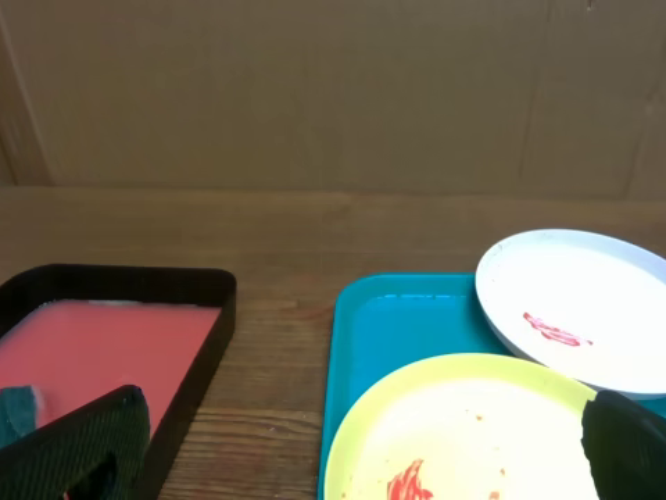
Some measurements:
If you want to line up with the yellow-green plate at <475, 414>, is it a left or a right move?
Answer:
The yellow-green plate at <475, 414> lies to the gripper's right.
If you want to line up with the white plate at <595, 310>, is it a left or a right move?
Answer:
The white plate at <595, 310> lies to the gripper's right.
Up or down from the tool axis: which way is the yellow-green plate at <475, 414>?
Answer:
In the gripper's own frame, pointing straight at the yellow-green plate at <475, 414> requires the gripper to move down.
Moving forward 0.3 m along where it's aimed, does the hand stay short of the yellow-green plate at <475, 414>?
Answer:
No.
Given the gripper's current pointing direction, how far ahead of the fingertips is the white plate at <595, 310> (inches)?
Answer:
The gripper's remaining advance to be level with the white plate at <595, 310> is 9.6 in.
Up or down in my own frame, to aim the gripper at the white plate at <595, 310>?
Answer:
In the gripper frame, pointing straight at the white plate at <595, 310> requires the gripper to move down.
